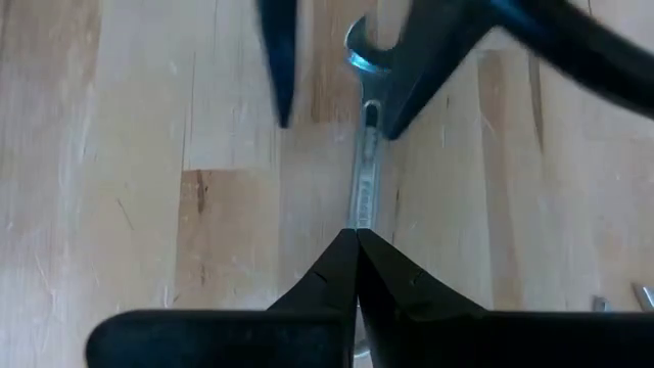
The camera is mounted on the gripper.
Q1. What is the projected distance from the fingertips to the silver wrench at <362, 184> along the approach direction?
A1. Roughly 3.7cm ahead of the tips.

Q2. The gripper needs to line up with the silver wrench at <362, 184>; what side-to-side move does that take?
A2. Best guess: 0.4cm to the right.

